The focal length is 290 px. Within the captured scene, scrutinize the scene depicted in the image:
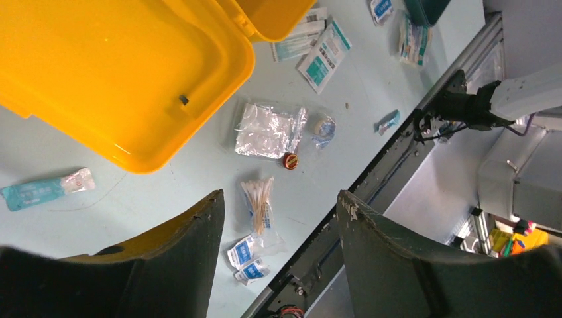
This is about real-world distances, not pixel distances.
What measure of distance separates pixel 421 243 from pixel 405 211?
0.669m

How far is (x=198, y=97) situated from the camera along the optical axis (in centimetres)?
26.7

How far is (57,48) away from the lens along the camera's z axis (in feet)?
0.702

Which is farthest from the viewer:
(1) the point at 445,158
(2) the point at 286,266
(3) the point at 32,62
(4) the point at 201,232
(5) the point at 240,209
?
(1) the point at 445,158

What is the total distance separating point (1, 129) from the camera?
0.860 feet

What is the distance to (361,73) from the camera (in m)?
0.503

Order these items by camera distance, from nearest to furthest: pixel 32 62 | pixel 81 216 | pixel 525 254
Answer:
pixel 525 254
pixel 32 62
pixel 81 216

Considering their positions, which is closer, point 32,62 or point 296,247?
point 32,62

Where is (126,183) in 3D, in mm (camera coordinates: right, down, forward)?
(-183, 28, 332)

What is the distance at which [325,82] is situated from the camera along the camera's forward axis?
46.0 cm

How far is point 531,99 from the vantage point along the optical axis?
1.519 ft

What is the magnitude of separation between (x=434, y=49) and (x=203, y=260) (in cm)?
67.2

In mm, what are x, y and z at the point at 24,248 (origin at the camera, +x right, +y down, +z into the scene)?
(-267, 92, 293)

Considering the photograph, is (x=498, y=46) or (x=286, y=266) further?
(x=498, y=46)

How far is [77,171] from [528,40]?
1003 mm

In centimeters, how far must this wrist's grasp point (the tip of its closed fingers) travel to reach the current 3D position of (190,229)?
6.5

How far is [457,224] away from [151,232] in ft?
3.266

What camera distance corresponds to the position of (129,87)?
0.805ft

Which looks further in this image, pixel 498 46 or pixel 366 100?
pixel 498 46

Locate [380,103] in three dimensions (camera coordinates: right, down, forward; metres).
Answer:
(0.187, -0.109, 0.549)

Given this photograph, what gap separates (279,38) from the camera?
0.263 m

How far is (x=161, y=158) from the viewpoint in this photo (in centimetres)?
26.7

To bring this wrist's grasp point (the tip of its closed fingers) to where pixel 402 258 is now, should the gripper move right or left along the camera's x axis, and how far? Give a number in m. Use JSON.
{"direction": "right", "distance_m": 0.029}

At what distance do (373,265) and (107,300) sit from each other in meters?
0.068

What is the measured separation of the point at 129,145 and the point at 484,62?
33.51 inches

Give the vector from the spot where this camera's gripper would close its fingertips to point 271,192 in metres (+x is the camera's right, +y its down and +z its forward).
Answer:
(-0.017, 0.033, 0.300)

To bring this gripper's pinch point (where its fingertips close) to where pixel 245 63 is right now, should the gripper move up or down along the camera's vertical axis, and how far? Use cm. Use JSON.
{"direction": "up", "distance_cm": 10.7}
